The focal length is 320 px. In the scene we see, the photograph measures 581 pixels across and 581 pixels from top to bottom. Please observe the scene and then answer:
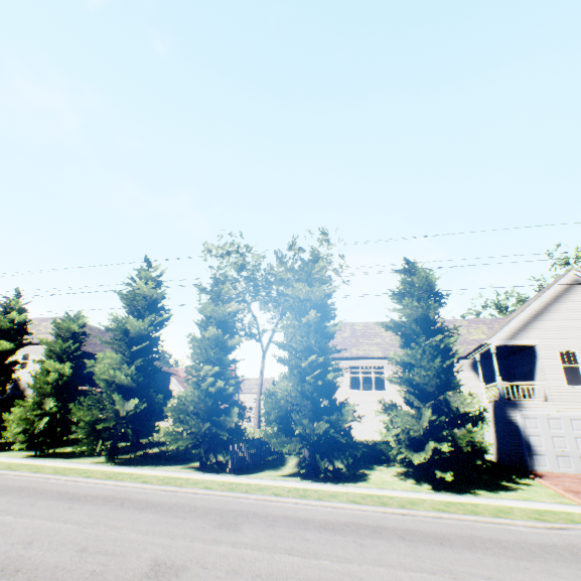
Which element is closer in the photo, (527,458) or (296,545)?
(296,545)

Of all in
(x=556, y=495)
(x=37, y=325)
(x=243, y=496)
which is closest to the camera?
(x=243, y=496)

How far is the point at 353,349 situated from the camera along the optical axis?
88.4 ft

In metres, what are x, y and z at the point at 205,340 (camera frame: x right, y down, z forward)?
(-4.63, 2.82, 17.42)

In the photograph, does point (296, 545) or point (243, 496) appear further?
point (243, 496)

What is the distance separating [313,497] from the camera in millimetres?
10866

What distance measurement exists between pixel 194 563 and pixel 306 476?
10.2m

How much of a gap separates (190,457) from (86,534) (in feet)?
44.4

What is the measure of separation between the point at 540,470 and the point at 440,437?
8.38m

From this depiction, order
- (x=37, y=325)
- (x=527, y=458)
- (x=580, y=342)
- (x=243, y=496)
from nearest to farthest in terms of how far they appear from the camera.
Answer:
1. (x=243, y=496)
2. (x=527, y=458)
3. (x=580, y=342)
4. (x=37, y=325)

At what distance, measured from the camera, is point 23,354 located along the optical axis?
2996 cm

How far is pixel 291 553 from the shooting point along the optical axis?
6496mm

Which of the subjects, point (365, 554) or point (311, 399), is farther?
point (311, 399)

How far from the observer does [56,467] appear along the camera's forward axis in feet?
47.7

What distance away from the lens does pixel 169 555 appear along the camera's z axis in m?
6.14

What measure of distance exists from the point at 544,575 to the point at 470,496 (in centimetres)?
685

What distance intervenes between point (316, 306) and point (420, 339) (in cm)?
544

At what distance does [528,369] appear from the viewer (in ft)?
67.1

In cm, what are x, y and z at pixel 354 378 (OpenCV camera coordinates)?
(697, 968, 3500)

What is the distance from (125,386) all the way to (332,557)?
52.0ft

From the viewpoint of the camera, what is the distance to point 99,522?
7.83m

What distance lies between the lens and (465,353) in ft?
79.9

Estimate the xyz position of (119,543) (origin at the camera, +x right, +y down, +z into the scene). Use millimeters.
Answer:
(-3606, 5343, 6599)
